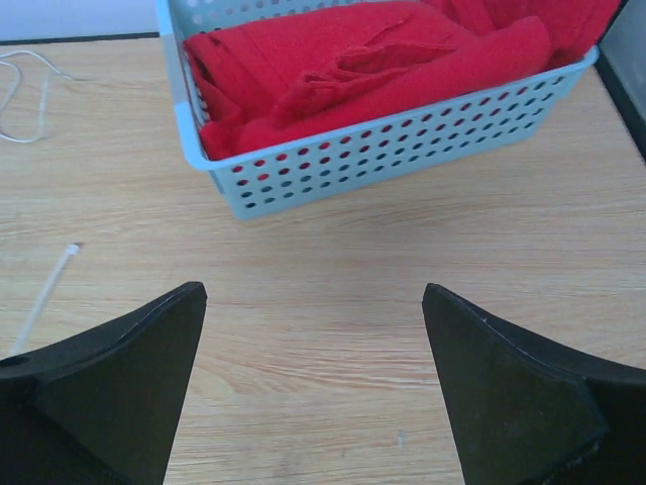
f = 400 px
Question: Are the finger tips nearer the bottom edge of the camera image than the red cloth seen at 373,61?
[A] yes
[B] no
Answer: [A] yes

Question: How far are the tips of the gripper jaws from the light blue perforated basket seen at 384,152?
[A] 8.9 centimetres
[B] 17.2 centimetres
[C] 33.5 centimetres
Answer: [B] 17.2 centimetres

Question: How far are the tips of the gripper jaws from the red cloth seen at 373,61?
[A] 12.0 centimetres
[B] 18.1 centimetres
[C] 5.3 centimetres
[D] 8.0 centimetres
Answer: [B] 18.1 centimetres

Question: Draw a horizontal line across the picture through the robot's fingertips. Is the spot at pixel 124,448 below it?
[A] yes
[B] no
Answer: [A] yes

